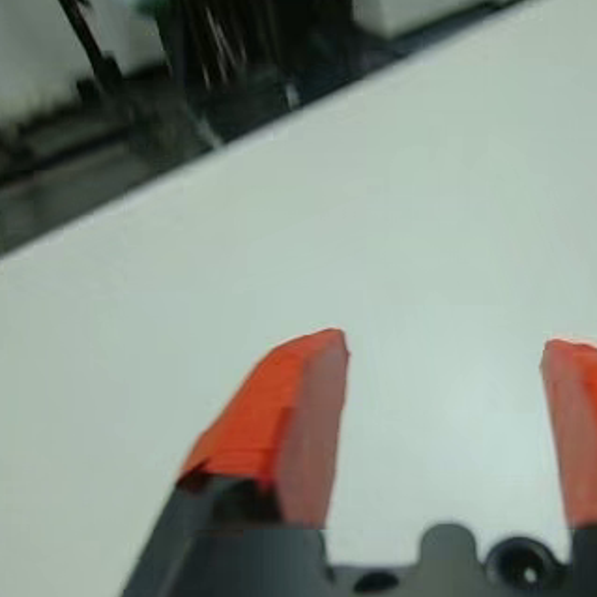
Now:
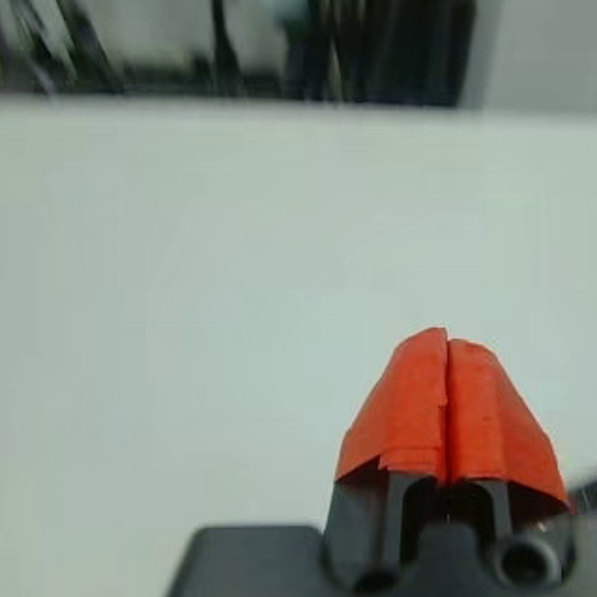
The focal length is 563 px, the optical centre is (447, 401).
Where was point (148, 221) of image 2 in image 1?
[210, 324]
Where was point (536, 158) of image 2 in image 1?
[500, 70]
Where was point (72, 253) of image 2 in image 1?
[172, 391]
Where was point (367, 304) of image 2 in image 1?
[448, 320]
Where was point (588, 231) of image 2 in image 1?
[595, 134]
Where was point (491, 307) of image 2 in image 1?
[556, 270]
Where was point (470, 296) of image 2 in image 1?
[531, 266]
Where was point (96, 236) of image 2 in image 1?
[179, 363]
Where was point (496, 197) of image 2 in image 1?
[490, 138]
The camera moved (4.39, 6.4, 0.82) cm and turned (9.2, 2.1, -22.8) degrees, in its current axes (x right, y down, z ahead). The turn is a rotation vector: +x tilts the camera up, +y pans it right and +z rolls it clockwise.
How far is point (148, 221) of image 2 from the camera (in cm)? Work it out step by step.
In image 1: (210, 324)
Lens distortion: small
Without the rotation = (210, 324) rotated by (-9.2, -2.1, 22.8) degrees = (222, 323)
Shift in y = 323 − 221 = 102 px
Pixels from centre = 323 − 401 = -78 px
Depth = (focal length × move down − pixels from centre × move ahead) ÷ shift = (563 × 6.4 − (-78) × 0.82) ÷ 102 = (3603.2 − (-63.96)) ÷ 102 = 3667.16 ÷ 102 = 36.0 cm
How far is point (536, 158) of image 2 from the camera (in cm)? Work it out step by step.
In image 1: (500, 70)
Lens distortion: small
Without the rotation = (500, 70) rotated by (-9.2, -2.1, 22.8) degrees = (574, 219)
Shift in y = 219 − 158 = 61 px
Pixels from centre = 219 − 401 = -182 px
Depth = (focal length × move down − pixels from centre × move ahead) ÷ shift = (563 × 6.4 − (-182) × 0.82) ÷ 61 = (3603.2 − (-149.24)) ÷ 61 = 3752.44 ÷ 61 = 61.5 cm
